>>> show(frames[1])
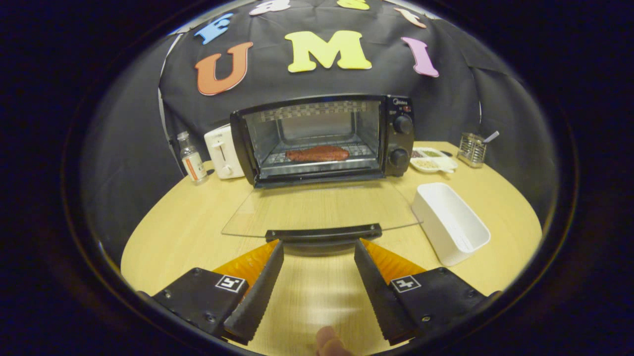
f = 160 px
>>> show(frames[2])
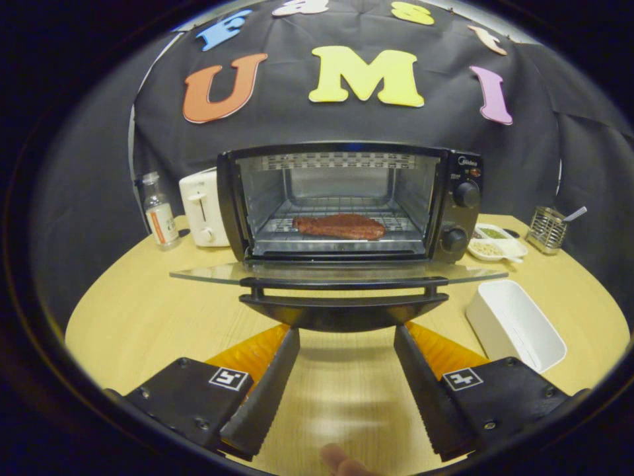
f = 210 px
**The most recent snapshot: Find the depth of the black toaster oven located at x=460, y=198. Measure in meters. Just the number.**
0.209

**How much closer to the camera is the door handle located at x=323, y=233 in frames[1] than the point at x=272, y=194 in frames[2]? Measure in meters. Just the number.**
0.211

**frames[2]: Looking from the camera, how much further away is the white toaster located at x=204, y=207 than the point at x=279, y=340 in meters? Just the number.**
0.223

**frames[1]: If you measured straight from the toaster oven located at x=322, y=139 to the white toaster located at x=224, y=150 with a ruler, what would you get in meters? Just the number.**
0.285

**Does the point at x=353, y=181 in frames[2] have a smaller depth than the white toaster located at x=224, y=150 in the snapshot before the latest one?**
no

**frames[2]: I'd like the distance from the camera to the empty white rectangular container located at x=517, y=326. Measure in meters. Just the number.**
0.139

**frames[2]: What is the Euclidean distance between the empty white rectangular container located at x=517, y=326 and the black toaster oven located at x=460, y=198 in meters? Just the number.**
0.198

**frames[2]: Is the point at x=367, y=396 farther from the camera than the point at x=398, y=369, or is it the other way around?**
point at x=398, y=369

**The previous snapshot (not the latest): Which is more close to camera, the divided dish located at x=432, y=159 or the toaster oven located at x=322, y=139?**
divided dish

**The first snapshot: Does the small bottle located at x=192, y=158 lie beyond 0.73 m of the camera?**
no

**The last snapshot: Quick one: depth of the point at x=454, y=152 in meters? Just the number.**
0.192

